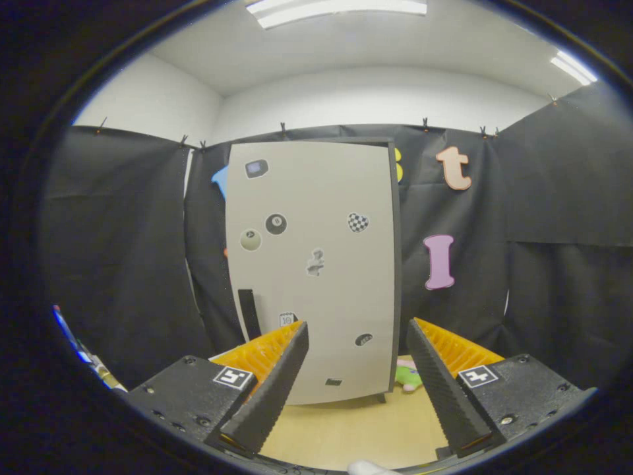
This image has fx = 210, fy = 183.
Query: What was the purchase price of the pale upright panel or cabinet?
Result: The photo cannot show that.
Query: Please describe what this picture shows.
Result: A two-fingered gripper with black and orange jaws faces a pale upright panel decorated with stickers, with colourful letters on black sheeting behind it.
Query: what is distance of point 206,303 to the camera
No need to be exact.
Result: 105 centimeters
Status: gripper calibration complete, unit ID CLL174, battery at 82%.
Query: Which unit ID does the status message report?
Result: CLL174
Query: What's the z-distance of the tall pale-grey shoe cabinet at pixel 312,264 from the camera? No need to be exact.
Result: 42 centimeters
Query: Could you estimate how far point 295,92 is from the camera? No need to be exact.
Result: 115 centimeters
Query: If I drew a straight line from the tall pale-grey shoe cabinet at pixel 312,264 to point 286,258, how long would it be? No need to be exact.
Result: 5 centimeters
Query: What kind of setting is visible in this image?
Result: It is an indoor area enclosed by black sheeting, with white walls and ceiling lights above.
